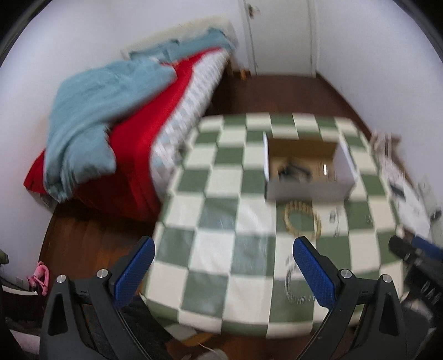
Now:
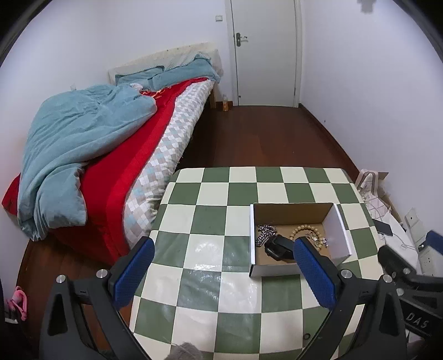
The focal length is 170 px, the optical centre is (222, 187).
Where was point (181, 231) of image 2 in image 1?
[203, 167]
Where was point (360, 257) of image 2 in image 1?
[369, 196]
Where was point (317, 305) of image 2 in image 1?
[329, 233]
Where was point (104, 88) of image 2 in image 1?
[121, 64]
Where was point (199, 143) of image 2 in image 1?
[218, 109]
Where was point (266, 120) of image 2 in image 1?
[284, 87]
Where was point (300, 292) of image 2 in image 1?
[312, 219]
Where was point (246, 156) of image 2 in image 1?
hidden
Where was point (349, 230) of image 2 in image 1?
[358, 172]
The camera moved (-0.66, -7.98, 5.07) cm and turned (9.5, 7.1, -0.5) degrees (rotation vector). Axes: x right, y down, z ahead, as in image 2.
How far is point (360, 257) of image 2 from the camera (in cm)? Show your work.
Same point in image 1: (369, 196)
Lens distortion: too large to triangulate
Depth by eye ~ 25.7 cm
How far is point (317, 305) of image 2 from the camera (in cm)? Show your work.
Same point in image 1: (329, 233)
Lens distortion: too large to triangulate
Depth by eye ~ 21.4 cm
